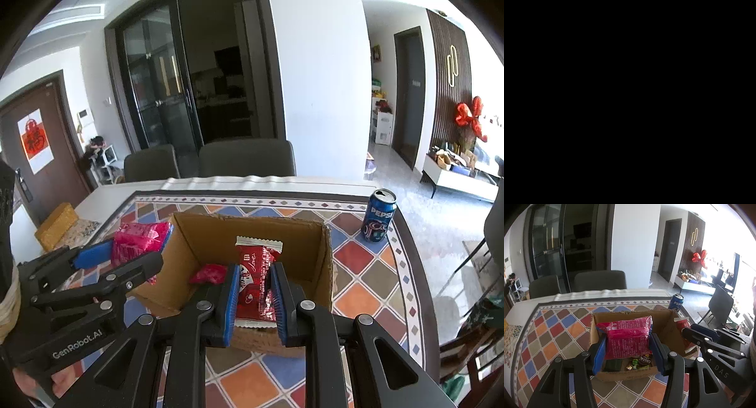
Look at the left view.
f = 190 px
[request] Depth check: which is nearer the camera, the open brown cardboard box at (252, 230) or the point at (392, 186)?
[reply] The open brown cardboard box at (252, 230)
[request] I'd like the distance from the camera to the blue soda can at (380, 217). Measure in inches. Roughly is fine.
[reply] 13 inches
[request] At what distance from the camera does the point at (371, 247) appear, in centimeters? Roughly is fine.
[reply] 37 centimeters
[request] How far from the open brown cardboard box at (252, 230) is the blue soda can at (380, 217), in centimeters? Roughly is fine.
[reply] 26 centimeters
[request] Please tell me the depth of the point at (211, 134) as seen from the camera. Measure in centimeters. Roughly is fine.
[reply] 334 centimeters
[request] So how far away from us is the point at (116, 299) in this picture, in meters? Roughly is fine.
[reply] 0.08 meters
